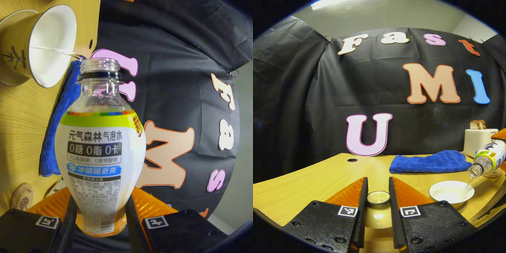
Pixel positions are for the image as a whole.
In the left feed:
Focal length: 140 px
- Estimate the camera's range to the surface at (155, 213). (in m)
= 0.074
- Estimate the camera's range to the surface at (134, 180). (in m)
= 0.079
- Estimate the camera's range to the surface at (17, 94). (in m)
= 0.126
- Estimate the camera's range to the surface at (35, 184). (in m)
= 0.226
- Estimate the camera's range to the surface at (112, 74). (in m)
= 0.073
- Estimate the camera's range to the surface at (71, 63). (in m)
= 0.315
